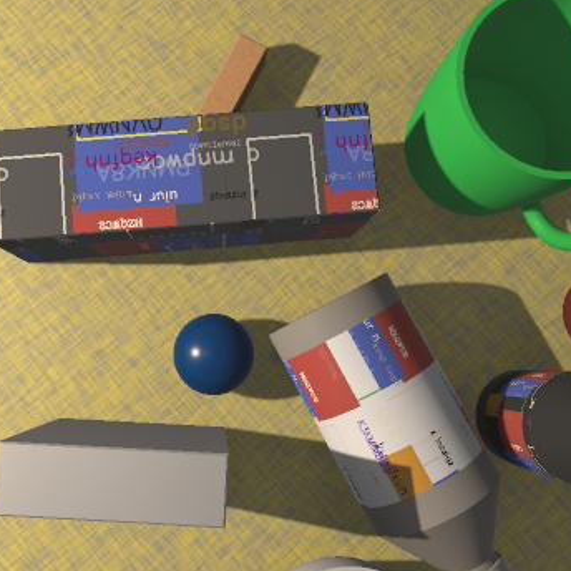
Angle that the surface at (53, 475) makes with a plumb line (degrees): 90
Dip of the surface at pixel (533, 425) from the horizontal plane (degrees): 89
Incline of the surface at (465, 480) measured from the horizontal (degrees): 19
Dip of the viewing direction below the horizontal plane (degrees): 82
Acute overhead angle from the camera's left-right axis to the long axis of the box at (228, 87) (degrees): 63
